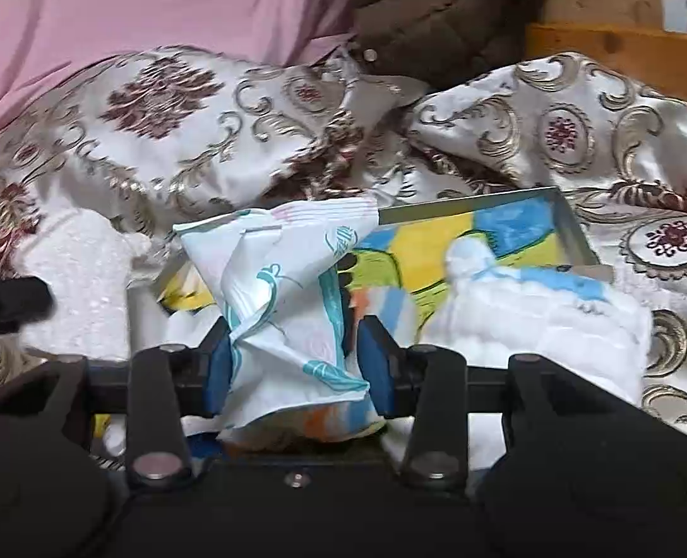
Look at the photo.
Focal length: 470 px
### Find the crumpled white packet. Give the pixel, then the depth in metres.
(284, 302), 0.142 m

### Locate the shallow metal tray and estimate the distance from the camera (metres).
(571, 229), 0.321 m

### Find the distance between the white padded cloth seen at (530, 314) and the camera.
0.191 m

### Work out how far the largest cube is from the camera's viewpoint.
not in frame

